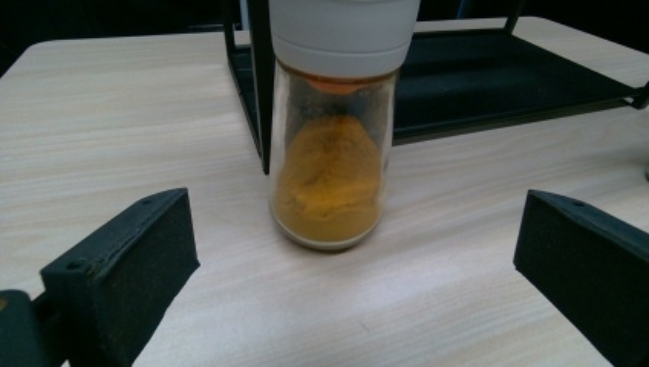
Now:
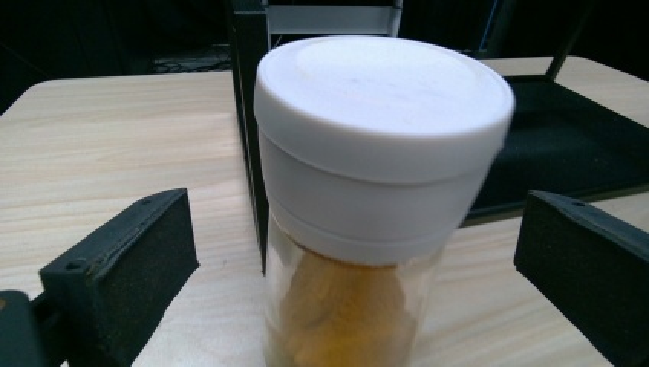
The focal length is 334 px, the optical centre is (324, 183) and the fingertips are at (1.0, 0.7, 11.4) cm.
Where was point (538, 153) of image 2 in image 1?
[492, 86]
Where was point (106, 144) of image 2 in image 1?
[113, 89]
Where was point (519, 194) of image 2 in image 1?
[472, 113]
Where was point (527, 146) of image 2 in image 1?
[484, 80]
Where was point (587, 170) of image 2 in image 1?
[531, 97]
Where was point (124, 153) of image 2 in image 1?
[131, 95]
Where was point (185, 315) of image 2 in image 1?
[204, 201]
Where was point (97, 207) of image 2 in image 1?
[115, 133]
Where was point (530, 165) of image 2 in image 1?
[485, 95]
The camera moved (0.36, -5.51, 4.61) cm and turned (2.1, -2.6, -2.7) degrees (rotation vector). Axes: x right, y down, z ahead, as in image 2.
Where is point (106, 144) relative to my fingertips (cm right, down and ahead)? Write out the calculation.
Same point in image 1: (113, 89)
Lens distortion: small
Corrected for the turn = (113, 89) rotated by (-2.1, 2.6, 2.7) degrees = (140, 95)
Disparity in y = 95 − 144 = -49 px
Pixels from centre = 95 − 183 = -88 px
Depth = (focal length × move down − pixels from centre × move ahead) / disparity = (334 × (-5.51) − (-88) × 4.61) / (-49) = (-1840.34 − (-405.68)) / (-49) = -1434.66 / (-49) = 29.3 cm
Right of the camera ≈ -19.4 cm
Down from the camera ≈ -3.5 cm
Offset = (right, down, depth) − fingertips = (-19.4, -3.5, 29.3) − (1.0, 0.7, 11.4) = (-20.4, -4.2, 17.9) cm
Between the fingers? no
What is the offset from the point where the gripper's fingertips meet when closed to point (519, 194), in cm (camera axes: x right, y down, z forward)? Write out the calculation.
Same point in image 1: (472, 113)
Lens distortion: small
Corrected for the turn = (472, 113) rotated by (-2.1, 2.6, 2.7) degrees = (492, 132)
Disparity in y = 132 − 194 = -62 px
Pixels from centre = 132 − 183 = -51 px
Depth = (focal length × move down − pixels from centre × move ahead) / disparity = (334 × (-5.51) − (-51) × 4.61) / (-62) = (-1840.34 − (-235.11)) / (-62) = -1605.23 / (-62) = 25.9 cm
Right of the camera = (x − centre x) × depth / focal length = (519 − 324) × 25.9 / 334 = 15.1 cm
Down from the camera = (y − centre y) × depth / focal length = (194 − 183) × 25.9 / 334 = 0.9 cm
Offset = (right, down, depth) − fingertips = (15.1, 0.9, 25.9) − (1.0, 0.7, 11.4) = (14.1, 0.2, 14.5) cm
Between the fingers? no
